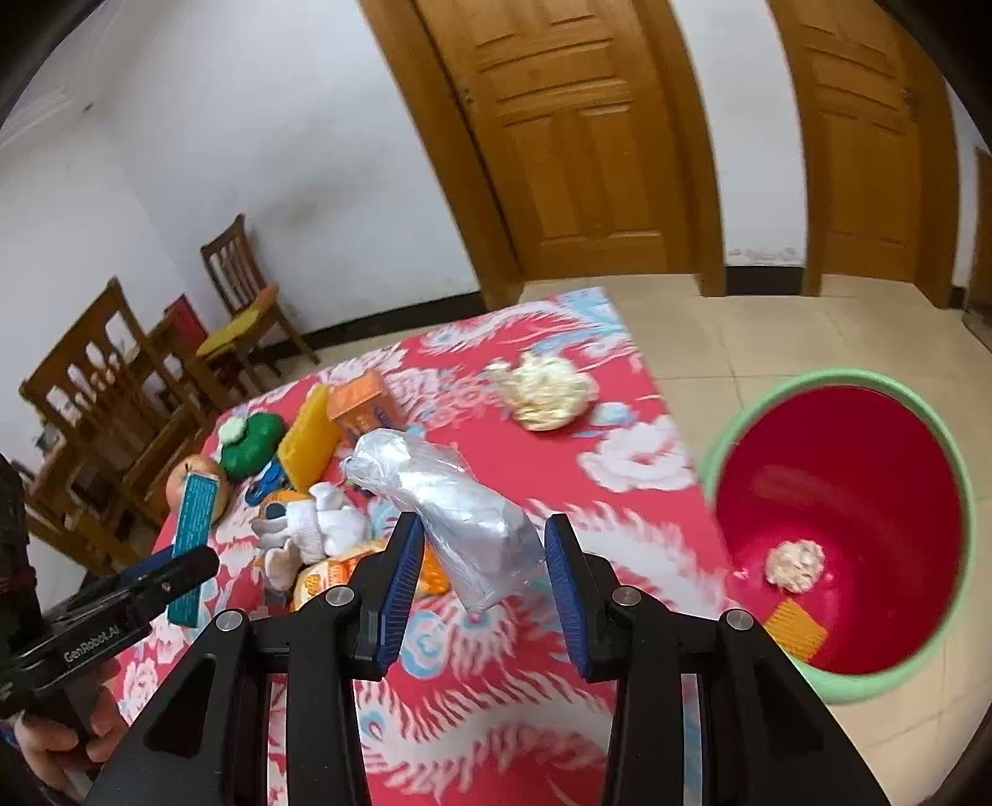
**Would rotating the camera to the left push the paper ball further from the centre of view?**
yes

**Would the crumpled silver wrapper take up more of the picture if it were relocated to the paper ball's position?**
no

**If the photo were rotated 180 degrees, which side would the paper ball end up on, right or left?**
left

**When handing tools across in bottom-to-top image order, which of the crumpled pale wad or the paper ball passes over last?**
the crumpled pale wad

